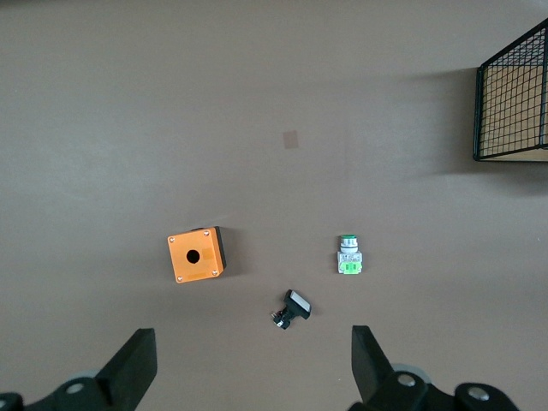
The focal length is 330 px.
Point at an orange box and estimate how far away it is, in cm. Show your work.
Position in the image: (197, 250)
Opposite edges: (192, 230), (201, 278)
Size in the image = √((201 − 192)² + (278 − 230)²) = 49 px
Actual size ≈ 7.8 cm
Depth = focal length × actual size ÷ size in the image = 330 × 7.8 ÷ 49 = 52.5 cm
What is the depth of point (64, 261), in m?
0.605
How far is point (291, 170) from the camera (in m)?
0.574
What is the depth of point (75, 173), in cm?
59.4
